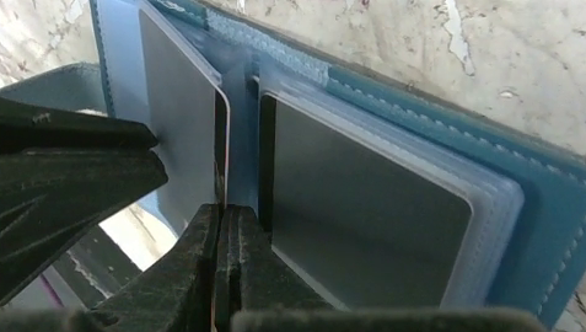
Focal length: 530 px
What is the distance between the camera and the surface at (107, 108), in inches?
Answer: 7.7in
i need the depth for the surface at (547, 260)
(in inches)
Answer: 4.0in
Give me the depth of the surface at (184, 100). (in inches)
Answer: 5.9in
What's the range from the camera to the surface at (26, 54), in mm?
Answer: 252mm
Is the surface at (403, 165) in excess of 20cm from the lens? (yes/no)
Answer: No
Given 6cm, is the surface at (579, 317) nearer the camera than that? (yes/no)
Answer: No
